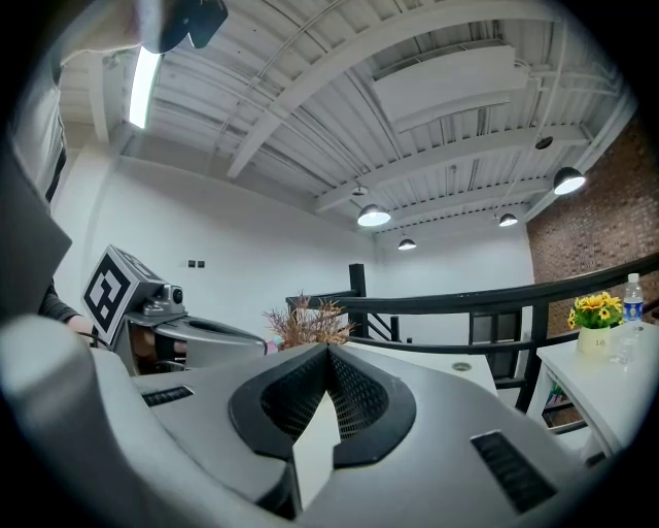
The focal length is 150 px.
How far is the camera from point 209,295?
1677 mm

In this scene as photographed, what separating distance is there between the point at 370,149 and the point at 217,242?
2.568 meters

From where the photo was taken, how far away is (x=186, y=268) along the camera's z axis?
1516 millimetres

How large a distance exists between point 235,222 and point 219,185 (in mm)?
616

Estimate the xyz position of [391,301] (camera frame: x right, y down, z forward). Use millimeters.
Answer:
(312, 201, 747)

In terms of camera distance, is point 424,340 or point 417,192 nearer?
point 417,192

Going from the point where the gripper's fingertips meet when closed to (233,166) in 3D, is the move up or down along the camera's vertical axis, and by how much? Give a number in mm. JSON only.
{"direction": "up", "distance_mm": 1365}

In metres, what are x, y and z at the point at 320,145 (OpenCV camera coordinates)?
(-0.137, -1.673, 1.941)

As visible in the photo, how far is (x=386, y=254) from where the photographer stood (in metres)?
5.141

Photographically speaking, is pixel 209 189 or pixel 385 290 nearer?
pixel 209 189

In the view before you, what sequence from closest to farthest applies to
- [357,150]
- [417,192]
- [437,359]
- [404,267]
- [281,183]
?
[437,359] → [357,150] → [281,183] → [417,192] → [404,267]

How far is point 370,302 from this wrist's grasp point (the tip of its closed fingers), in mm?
767

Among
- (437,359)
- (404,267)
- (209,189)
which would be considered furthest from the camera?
(404,267)

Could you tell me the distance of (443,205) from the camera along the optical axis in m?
3.160

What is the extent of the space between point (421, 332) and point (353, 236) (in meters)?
3.572

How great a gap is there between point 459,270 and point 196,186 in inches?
241.71

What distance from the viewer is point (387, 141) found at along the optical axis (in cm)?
185.9

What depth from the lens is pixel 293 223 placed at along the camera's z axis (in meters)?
2.774

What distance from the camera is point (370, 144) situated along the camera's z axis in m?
1.936

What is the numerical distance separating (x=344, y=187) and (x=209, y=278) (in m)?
2.661

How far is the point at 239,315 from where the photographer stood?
6.286ft

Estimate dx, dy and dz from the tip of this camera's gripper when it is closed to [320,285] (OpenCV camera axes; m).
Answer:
(-0.183, 0.411, 2.983)

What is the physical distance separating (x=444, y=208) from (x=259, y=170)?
4038mm

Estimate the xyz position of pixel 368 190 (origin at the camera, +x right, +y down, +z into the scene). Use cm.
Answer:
(55.7, -105.4, 213.7)

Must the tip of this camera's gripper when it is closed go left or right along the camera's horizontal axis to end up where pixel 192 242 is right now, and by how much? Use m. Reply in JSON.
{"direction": "left", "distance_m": 1.740}

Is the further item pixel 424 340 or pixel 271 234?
pixel 424 340

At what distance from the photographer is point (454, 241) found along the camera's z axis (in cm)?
389.3
